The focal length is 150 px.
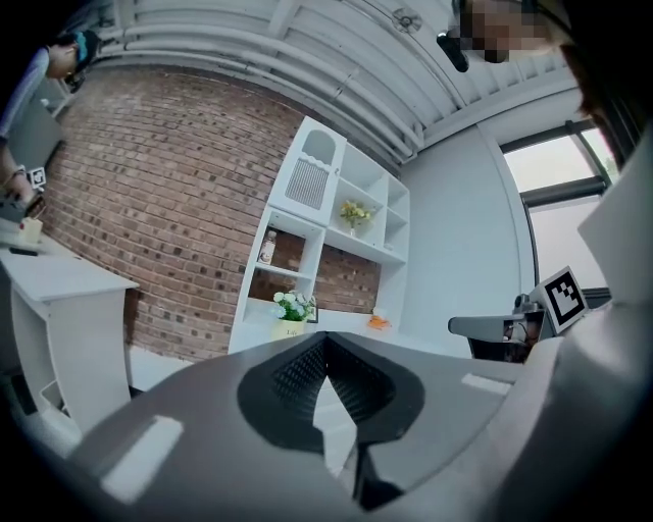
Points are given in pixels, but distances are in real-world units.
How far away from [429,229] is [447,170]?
2.227 ft

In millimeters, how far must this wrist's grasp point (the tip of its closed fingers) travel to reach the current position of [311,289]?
582

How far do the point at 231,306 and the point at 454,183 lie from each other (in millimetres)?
2037

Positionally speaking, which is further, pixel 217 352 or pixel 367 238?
pixel 367 238

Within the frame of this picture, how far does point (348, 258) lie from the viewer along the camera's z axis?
3.918ft

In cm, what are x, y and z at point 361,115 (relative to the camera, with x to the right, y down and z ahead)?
(33.1, -130.5, 110.4)

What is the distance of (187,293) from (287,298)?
0.648 m

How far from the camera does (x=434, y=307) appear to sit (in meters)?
1.056

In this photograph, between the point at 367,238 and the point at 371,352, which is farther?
the point at 367,238

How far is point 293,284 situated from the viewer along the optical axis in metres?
0.957

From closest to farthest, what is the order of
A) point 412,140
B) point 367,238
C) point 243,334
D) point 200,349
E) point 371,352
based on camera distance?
1. point 371,352
2. point 243,334
3. point 200,349
4. point 367,238
5. point 412,140

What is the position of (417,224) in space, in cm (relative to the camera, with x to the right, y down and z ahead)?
(92.1, -32.3, 139.2)

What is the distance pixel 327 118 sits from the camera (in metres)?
1.233

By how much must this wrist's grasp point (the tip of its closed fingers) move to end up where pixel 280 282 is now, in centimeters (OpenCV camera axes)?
(-28.8, 10.6, 80.7)

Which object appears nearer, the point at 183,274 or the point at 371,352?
the point at 371,352

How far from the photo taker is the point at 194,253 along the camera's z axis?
27.23 inches

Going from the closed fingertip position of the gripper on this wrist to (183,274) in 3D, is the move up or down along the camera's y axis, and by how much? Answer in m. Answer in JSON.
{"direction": "down", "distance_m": 0.043}

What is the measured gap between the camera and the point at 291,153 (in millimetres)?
667

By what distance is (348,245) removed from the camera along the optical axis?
0.951 meters

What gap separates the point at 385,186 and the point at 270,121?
1030 millimetres

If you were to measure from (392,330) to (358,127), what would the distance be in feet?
6.312

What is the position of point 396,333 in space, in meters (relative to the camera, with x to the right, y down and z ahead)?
(0.471, 0.515, 0.914)

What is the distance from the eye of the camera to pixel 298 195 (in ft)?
2.216

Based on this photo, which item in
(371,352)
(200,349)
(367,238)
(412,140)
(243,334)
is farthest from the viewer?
(412,140)

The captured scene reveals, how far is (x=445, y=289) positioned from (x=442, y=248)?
0.348 m

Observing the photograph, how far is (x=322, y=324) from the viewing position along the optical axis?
34.56 inches

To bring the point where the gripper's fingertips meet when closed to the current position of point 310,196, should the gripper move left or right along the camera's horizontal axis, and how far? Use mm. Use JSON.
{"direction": "left", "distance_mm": 80}
